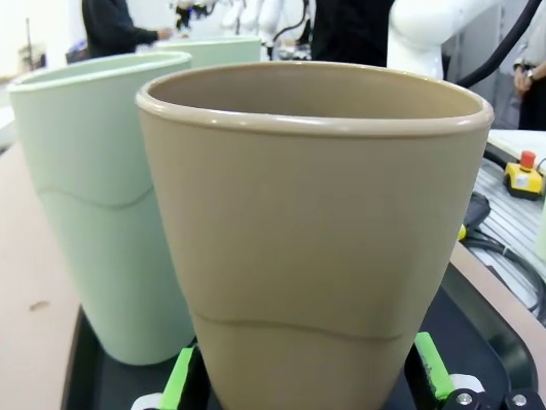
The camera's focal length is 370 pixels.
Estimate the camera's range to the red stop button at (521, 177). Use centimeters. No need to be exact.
~70 cm
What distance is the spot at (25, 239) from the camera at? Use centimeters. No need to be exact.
~32 cm
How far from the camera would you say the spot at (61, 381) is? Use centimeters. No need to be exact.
~18 cm
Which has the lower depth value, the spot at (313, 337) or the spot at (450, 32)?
the spot at (313, 337)
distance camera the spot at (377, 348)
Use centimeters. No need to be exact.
~8 cm
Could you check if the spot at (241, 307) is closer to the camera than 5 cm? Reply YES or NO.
NO
